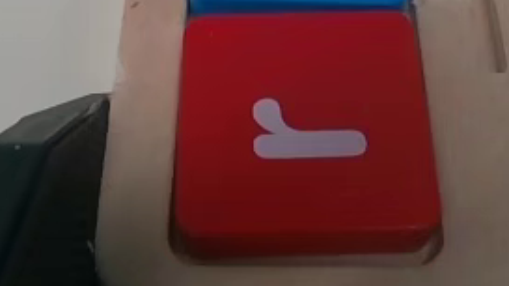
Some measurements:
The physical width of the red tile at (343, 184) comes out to 3.0 cm.
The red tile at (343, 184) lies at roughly 8.3 cm from the camera.
